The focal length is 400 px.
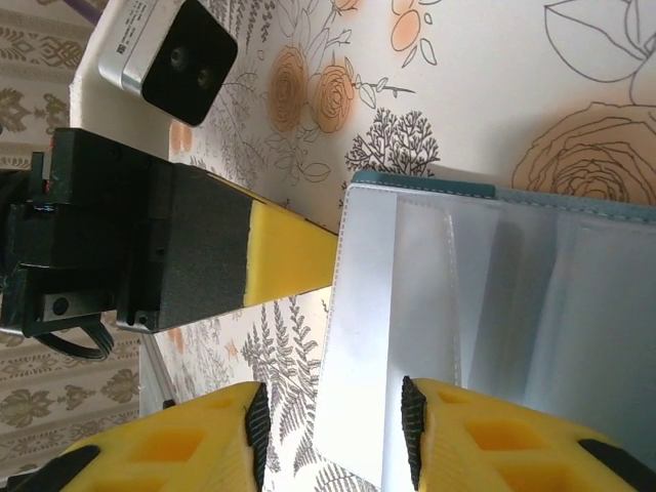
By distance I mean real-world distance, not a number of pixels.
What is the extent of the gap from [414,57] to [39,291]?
0.458ft

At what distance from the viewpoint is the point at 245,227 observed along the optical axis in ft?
0.433

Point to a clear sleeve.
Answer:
(373, 338)

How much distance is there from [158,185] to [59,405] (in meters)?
0.649

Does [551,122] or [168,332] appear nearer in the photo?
[551,122]

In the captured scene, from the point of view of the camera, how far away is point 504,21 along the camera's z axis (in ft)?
0.319

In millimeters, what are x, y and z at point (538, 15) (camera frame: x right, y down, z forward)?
(47, -53, 90)

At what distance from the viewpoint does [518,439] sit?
0.069 meters

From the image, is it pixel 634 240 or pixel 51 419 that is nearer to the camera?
pixel 634 240

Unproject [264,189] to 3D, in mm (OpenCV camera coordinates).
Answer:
(-36, -30, 216)

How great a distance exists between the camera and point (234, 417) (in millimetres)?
71

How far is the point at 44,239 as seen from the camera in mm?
121

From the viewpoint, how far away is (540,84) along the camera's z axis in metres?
0.091

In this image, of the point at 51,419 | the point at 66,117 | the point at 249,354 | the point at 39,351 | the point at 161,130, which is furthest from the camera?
the point at 51,419

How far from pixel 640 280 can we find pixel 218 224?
0.113 m

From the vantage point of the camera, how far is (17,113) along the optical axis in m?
0.458

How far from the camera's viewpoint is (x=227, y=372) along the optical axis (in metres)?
0.287

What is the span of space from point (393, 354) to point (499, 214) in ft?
0.173
